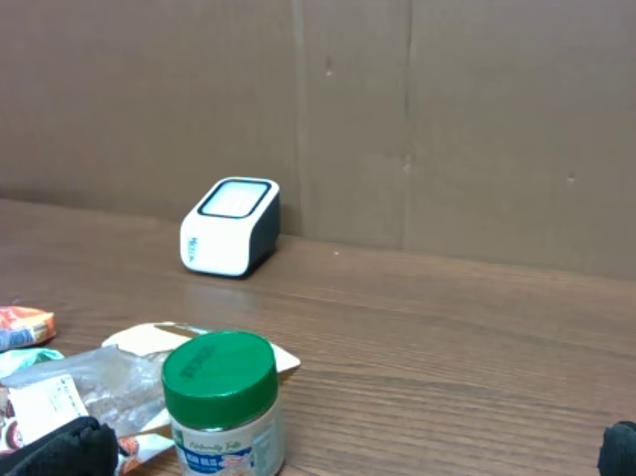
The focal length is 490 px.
Query: Which way to the green-lidded jar at (222, 385) from the tool tip, left or right?
Result: I'd say left.
Query: How far does the hand have to reach forward to get level with the green-lidded jar at (222, 385)?
Result: Something like 0.149 m.
